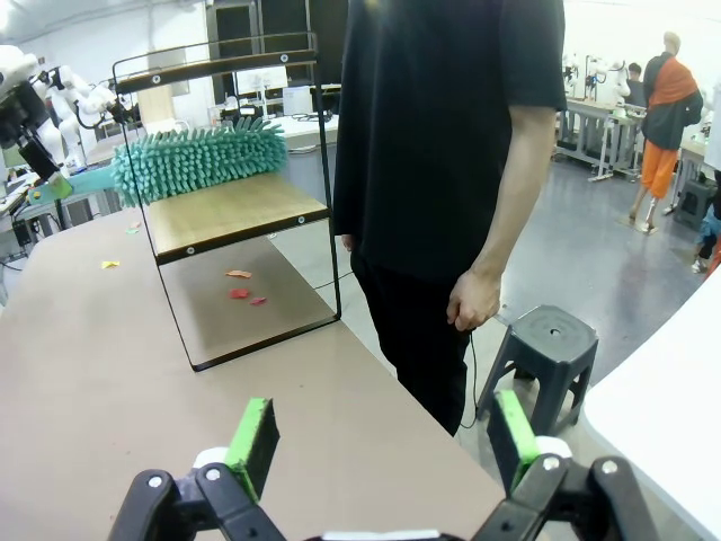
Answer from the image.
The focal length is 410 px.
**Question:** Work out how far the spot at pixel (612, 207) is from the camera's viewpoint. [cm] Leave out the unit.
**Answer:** 299.8

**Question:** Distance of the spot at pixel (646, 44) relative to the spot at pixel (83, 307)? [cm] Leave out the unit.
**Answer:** 601.0

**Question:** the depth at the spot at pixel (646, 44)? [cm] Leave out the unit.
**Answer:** 361.2

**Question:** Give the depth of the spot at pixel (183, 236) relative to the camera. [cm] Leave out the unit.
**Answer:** 42.3

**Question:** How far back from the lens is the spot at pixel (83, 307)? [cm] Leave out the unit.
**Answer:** 60.5

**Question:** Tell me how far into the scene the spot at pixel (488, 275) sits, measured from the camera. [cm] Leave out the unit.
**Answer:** 55.4

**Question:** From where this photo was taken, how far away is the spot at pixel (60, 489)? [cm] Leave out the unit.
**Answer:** 30.4

